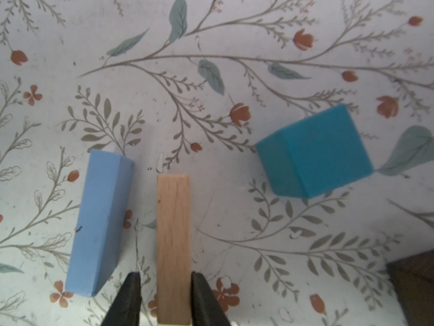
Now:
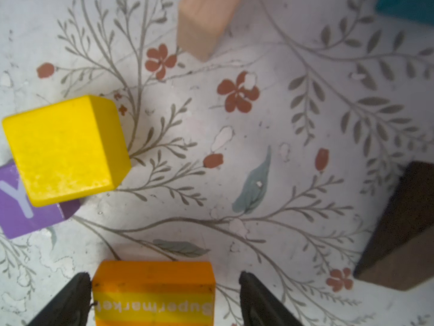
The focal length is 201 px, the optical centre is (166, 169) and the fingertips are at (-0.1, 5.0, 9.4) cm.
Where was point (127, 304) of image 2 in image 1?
out of view
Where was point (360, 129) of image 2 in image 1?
[327, 265]
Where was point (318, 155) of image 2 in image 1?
[312, 302]
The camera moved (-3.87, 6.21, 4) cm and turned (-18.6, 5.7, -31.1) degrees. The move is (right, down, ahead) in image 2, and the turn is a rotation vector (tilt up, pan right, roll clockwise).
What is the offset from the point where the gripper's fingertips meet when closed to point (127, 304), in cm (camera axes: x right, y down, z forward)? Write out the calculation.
In image 1: out of view, so can't triangulate
Depth by eye ≈ 9.4 cm
Right of the camera ≈ -1.8 cm
Down from the camera ≈ 5.9 cm
Offset = (right, down, depth) − fingertips = (-1.8, 5.9, 9.4) − (-0.1, 5.0, 9.4) = (-1.7, 0.9, 0.0) cm
Between the fingers? yes
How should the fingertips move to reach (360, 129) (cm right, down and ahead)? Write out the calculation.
In image 1: (327, 265)
Lens distortion: small
With the camera's turn undone = (327, 265) rotated by (18.6, -5.7, 31.1) degrees = (236, 243)
Parallax in x = 236 − 360 = -124 px
Pixels from centre = 236 − 166 = 70 px
Depth = (focal length × move right − pixels from centre × move ahead) ÷ parallax = (201 × (-3.87) − 70 × 4) ÷ (-124) = (-777.87 − 280) ÷ (-124) = -1057.87 ÷ (-124) = 8.5 cm
Right of the camera = (x − centre x) × depth ÷ focal length = (360 − 166) × 8.5 ÷ 201 = 8.2 cm
Down from the camera = (y − centre y) × depth ÷ focal length = (129 − 169) × 8.5 ÷ 201 = -1.7 cm
Offset = (right, down, depth) − fingertips = (8.2, -1.7, 8.5) − (-0.1, 5.0, 9.4) = (8.3, -6.7, -0.9) cm
Between the fingers? no
